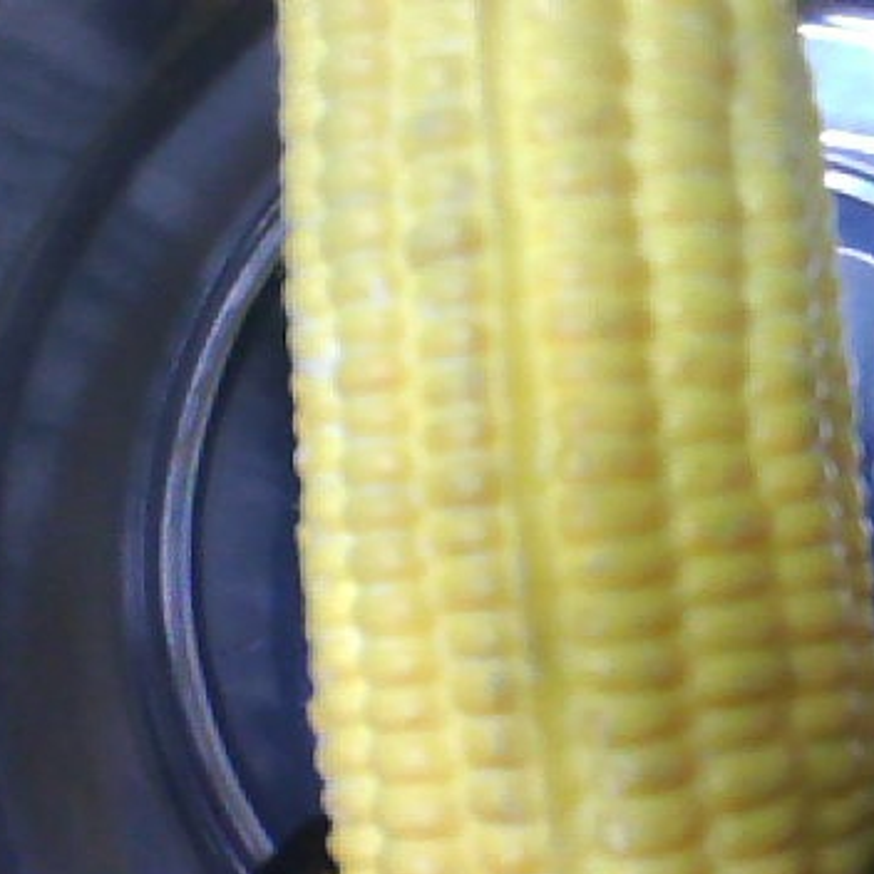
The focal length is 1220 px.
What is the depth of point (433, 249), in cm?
8.9
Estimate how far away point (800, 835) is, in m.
0.091
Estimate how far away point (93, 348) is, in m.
0.181
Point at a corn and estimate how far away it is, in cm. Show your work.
Location: (599, 708)
Opposite edges: (309, 608), (869, 580)
Size in pixels = √((869 - 309)² + (608 - 580)²) = 561 px
Actual size ≈ 4.4 cm
Distance from the camera = focal length · actual size / size in pixels = 1220 · 4.4 / 561 = 9.6 cm
